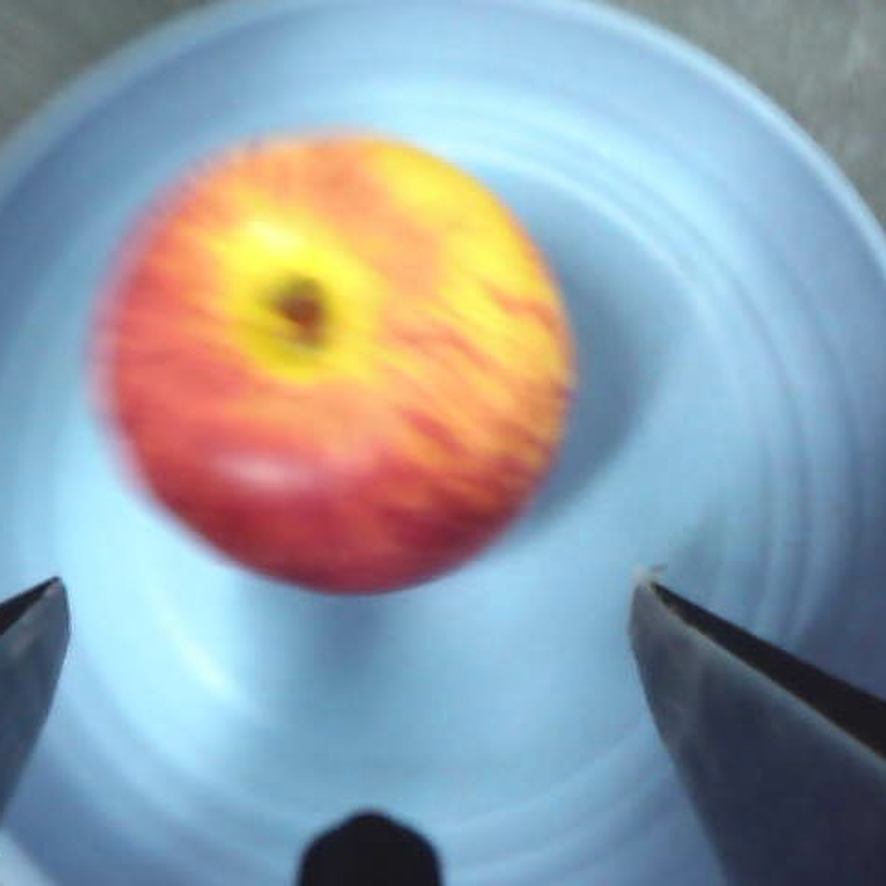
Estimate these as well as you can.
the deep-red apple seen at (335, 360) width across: 68 mm
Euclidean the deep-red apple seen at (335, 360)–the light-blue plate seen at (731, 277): 105 mm
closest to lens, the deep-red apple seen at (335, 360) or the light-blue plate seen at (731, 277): The deep-red apple
